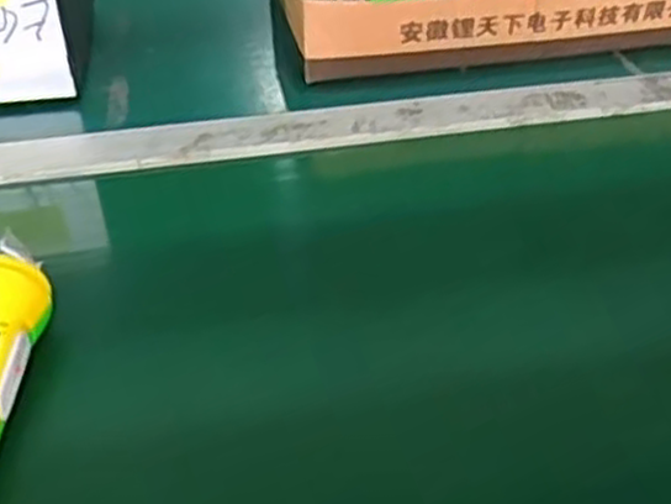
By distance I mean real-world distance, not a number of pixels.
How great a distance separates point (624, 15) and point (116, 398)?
48.8 centimetres

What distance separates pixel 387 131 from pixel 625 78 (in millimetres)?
205

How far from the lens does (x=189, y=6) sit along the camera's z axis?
82.2 centimetres

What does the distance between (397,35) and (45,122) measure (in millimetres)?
279

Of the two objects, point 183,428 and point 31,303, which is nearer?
point 31,303

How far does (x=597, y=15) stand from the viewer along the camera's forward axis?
710mm

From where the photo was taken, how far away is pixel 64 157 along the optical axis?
64.6cm

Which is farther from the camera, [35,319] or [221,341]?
[221,341]

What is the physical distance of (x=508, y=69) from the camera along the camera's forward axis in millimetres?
735

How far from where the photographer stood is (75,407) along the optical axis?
0.55 meters

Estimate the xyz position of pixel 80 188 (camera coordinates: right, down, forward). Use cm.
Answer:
(-20.6, -5.2, 75.2)

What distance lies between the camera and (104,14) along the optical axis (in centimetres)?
80.6

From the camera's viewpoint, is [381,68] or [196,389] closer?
[196,389]

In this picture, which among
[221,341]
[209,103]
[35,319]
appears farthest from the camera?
[209,103]

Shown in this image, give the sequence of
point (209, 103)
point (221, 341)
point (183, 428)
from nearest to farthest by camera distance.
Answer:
point (183, 428) → point (221, 341) → point (209, 103)

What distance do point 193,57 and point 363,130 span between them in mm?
179

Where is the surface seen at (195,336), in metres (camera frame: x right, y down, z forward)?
(-0.096, 0.058, 0.638)

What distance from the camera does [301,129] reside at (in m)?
0.66

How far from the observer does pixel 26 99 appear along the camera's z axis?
684 millimetres

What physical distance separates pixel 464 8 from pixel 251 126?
0.629 ft

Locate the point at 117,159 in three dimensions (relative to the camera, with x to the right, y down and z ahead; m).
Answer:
(-0.152, -0.065, 0.643)

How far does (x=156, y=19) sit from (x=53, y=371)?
35.2 centimetres

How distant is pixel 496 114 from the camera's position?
67.7 cm
